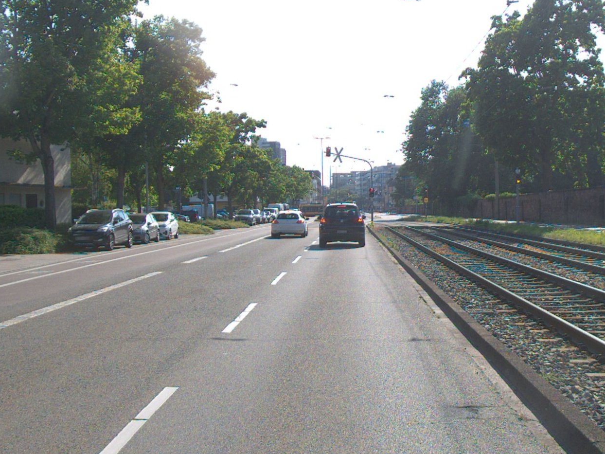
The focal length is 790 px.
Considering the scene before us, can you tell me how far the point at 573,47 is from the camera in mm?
55572

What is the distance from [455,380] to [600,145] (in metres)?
53.0

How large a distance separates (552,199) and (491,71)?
9.51 meters

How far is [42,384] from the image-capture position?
6.88m

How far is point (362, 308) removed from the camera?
457 inches

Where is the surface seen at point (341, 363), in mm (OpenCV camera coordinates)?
(370, 1244, 7500)

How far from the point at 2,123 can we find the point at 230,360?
28.7 metres

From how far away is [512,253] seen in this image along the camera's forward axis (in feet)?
75.6

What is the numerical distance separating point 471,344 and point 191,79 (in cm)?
3862

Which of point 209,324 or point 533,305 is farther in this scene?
point 533,305

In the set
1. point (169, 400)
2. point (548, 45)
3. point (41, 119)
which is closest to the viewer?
point (169, 400)

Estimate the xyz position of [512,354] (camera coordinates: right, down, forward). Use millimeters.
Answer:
(1968, 1134, 7247)

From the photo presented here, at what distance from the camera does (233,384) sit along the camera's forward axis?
6805mm

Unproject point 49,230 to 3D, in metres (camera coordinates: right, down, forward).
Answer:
(-10.69, 0.13, 34.10)

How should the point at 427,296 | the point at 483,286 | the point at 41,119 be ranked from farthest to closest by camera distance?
the point at 41,119
the point at 483,286
the point at 427,296

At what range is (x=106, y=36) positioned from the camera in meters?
39.6

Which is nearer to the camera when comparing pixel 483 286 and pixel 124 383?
pixel 124 383

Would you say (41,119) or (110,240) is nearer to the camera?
(110,240)

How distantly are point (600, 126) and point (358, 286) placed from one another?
45658mm

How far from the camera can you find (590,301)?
11976mm

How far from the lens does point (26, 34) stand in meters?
38.1

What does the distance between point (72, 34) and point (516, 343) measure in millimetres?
32163

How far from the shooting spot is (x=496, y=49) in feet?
178
